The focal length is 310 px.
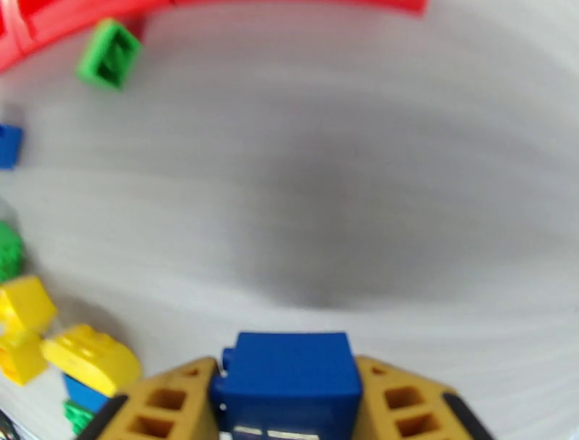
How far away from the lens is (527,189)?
13.3 cm

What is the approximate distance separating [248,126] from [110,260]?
105 millimetres

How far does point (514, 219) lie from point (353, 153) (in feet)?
0.34

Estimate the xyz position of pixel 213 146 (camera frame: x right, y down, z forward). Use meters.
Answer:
(-0.035, -0.036, 0.139)

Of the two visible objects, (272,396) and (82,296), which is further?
(82,296)

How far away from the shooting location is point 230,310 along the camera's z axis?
0.14m

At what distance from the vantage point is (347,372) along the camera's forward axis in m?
0.08

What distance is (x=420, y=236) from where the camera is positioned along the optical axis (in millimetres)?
138

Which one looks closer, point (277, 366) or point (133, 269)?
point (277, 366)

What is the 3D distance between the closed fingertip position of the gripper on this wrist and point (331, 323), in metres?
0.06

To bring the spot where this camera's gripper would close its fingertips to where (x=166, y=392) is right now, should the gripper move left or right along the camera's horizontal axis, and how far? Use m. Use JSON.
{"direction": "left", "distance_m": 0.035}

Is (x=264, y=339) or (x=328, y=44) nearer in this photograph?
(x=264, y=339)

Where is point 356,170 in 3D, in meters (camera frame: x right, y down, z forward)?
(0.032, -0.024, 0.137)

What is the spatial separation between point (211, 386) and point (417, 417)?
5.5 cm

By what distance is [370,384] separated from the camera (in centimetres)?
7.0

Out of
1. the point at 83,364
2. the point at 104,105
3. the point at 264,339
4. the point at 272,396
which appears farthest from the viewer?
the point at 104,105

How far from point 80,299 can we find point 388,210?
0.609 ft

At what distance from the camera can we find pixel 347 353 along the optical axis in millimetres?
83

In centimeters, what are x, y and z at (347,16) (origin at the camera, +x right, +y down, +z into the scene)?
(3.2, -11.0, 13.1)

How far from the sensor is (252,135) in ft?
0.45

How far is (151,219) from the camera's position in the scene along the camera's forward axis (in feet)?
0.47

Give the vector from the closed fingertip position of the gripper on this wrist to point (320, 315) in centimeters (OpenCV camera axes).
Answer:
(1.4, -0.3, 5.3)

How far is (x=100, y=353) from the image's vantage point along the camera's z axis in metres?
0.13

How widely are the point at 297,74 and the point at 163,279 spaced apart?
0.12 meters

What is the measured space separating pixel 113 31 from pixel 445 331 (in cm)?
23.7

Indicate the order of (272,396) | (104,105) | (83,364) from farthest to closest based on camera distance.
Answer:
1. (104,105)
2. (83,364)
3. (272,396)

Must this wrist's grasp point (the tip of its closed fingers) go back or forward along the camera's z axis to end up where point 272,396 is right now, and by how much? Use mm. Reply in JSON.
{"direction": "back", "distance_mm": 23}
